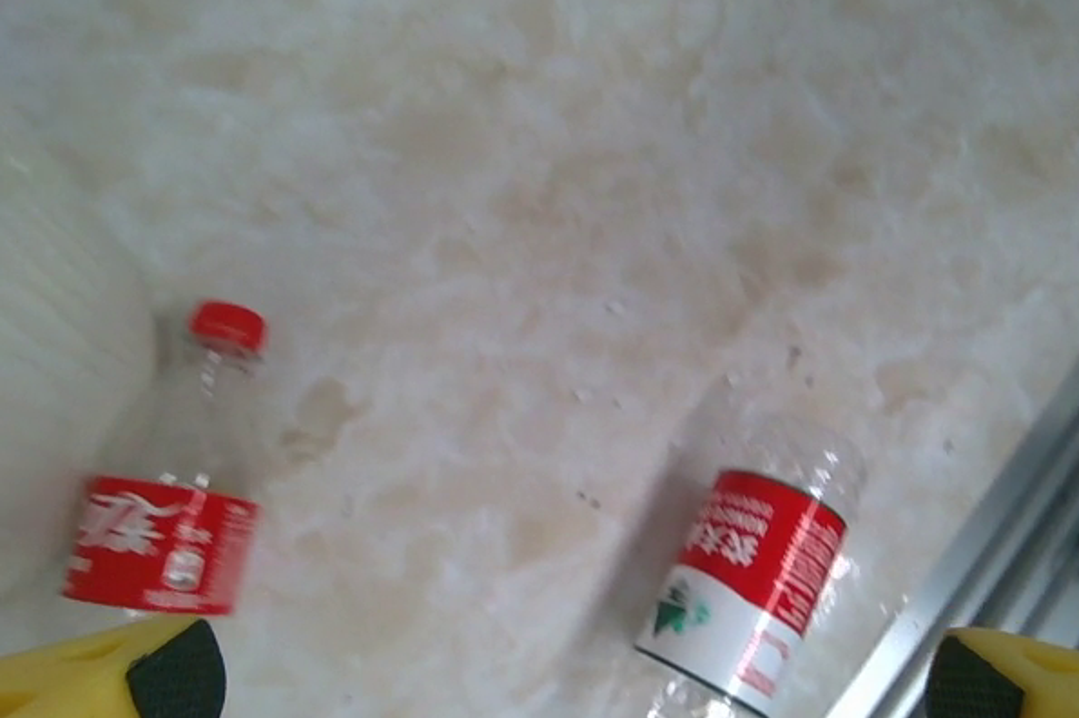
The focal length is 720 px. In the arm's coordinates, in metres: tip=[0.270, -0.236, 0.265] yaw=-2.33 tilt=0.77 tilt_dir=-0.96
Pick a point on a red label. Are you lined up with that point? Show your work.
Red label: at (158, 546)
Going straight down, the gripper lands at: (469, 626)
Offset right in the image ≈ -0.117 m
Offset up in the image ≈ 0.028 m
Image right, in the arm's axes = (cos(yaw), sin(yaw)) = (cos(-2.33), sin(-2.33)) = (-0.688, -0.725)
Image up, in the arm's axes = (-sin(yaw), cos(yaw)) = (0.725, -0.688)
Move = offset right × image right + offset up × image up = -0.117 × (-0.688, -0.725) + 0.028 × (0.725, -0.688) = (0.101, 0.066) m
New position = tip + move = (0.270, -0.236) + (0.101, 0.066) = (0.371, -0.170) m
Distance to move = √(0.101² + 0.066²) = 0.121 m
Lined up (within 0.02 m)? 0.121 ≥ 0.02, so no
